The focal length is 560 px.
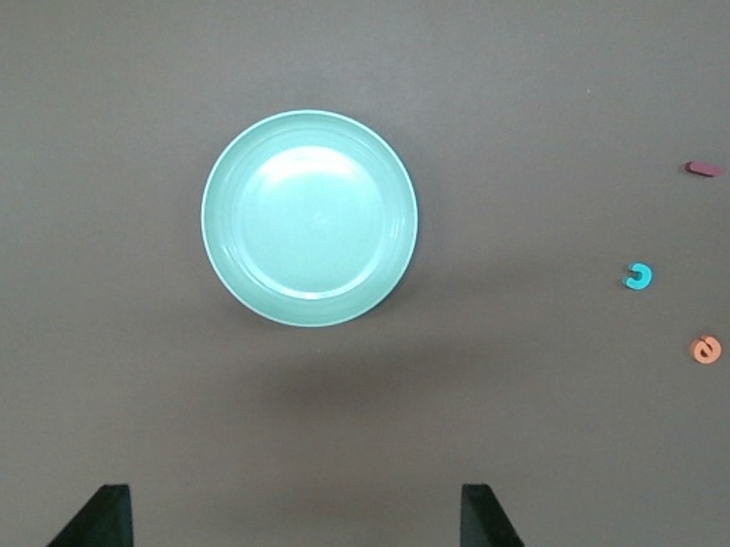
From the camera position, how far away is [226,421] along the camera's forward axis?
1.846 feet

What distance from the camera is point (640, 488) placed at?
58.1cm

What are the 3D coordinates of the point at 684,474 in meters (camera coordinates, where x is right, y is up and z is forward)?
(0.325, -0.205, 0.579)

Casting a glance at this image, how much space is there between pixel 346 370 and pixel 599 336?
0.820ft

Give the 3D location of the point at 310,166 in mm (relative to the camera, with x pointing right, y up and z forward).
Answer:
(-51, 99, 515)

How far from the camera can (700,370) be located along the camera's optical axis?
0.56 m

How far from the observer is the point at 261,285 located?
0.53 m

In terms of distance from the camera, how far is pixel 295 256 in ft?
1.73

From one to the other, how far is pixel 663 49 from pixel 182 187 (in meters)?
0.46

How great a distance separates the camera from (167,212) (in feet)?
1.73

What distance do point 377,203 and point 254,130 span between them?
5.12 inches

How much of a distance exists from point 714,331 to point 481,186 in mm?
270

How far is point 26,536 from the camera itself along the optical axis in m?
0.58

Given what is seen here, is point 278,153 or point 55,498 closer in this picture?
point 278,153

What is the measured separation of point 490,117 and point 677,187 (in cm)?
18.7

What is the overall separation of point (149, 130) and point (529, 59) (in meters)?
0.35

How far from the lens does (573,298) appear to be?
54.8cm

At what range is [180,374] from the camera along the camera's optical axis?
0.55 meters

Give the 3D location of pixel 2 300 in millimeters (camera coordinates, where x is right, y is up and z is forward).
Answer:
(-366, -27, 539)

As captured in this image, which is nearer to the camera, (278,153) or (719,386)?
(278,153)

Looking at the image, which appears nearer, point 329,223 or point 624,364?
point 329,223
